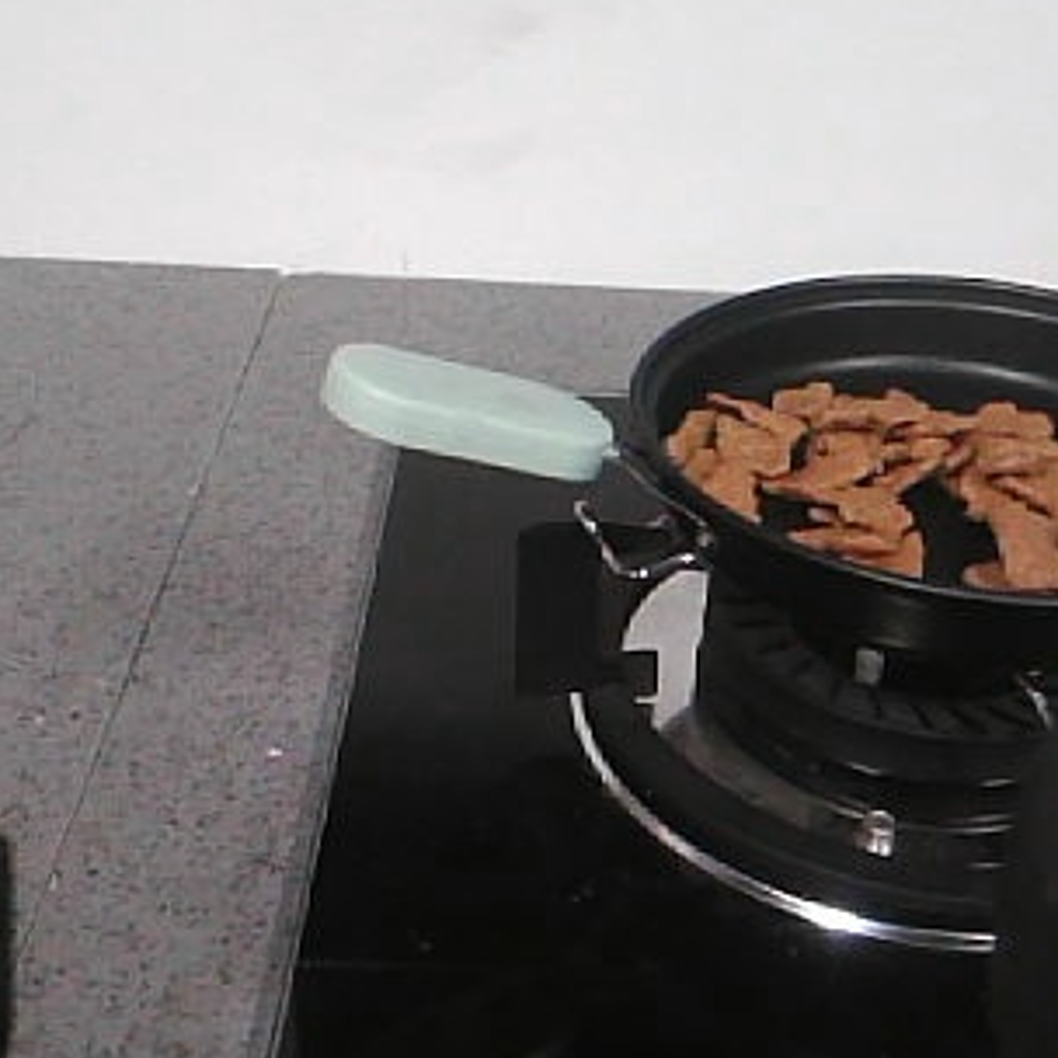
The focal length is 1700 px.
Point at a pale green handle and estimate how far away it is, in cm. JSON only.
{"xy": [412, 401], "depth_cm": 34.7}
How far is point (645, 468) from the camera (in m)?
0.386
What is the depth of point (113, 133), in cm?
66.1
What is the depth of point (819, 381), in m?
0.478
